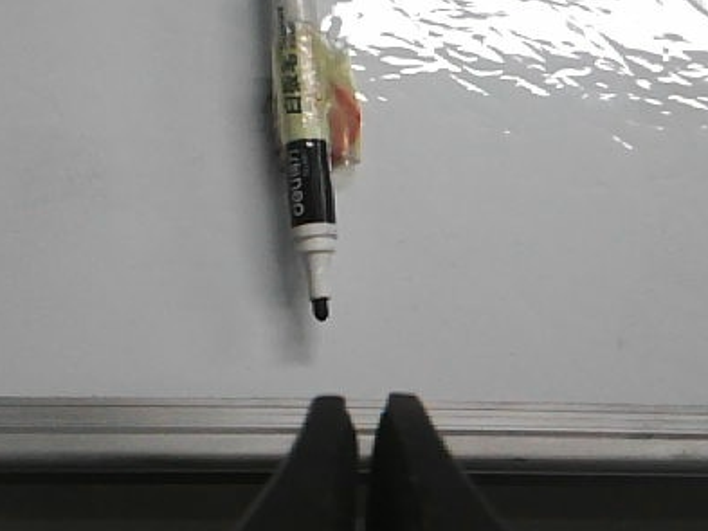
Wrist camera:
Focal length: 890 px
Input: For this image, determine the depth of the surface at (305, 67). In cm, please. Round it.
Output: 28 centimetres
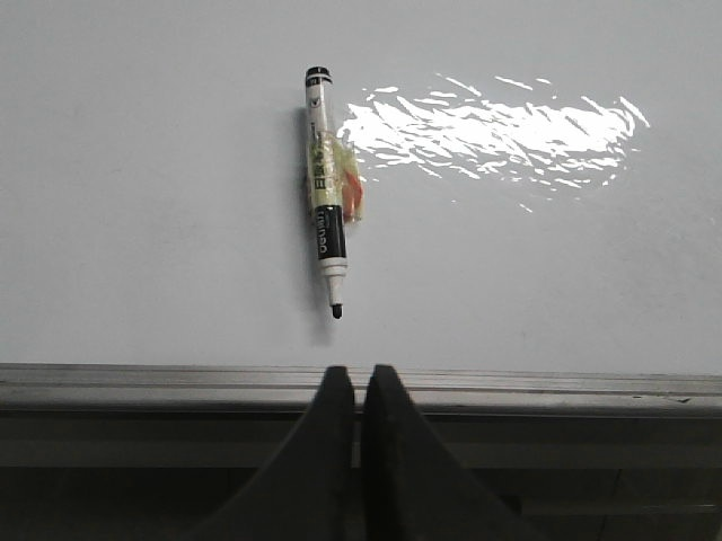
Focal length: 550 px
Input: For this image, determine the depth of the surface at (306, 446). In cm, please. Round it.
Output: 8 centimetres
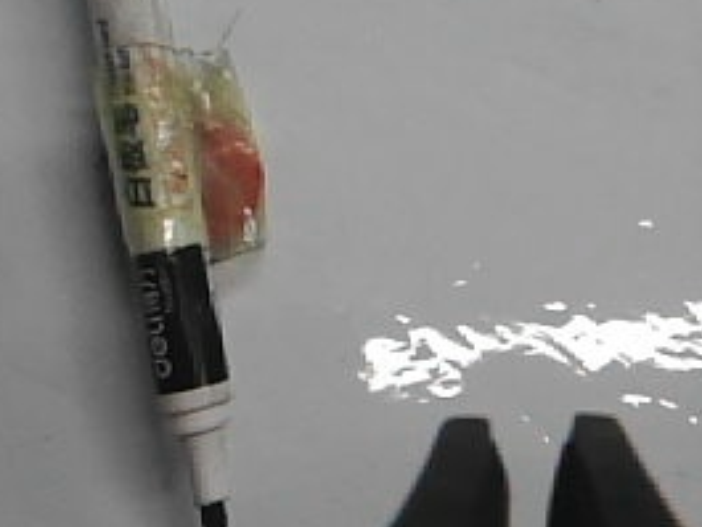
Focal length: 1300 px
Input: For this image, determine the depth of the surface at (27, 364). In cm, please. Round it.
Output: 28 centimetres
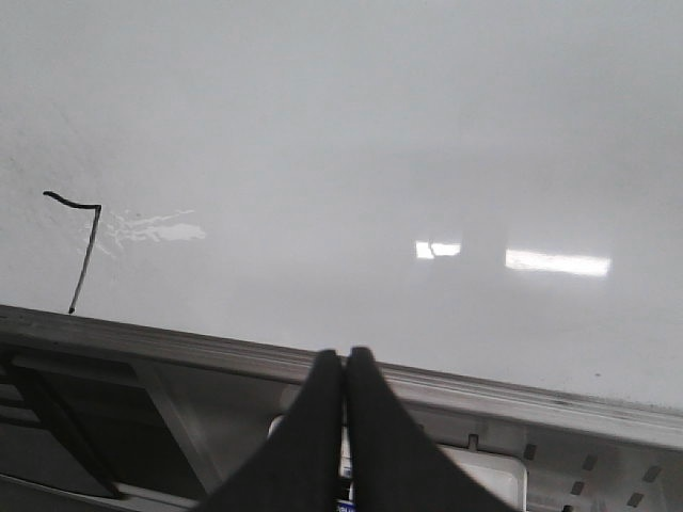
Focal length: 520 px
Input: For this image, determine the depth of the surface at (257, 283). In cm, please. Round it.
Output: 31 centimetres
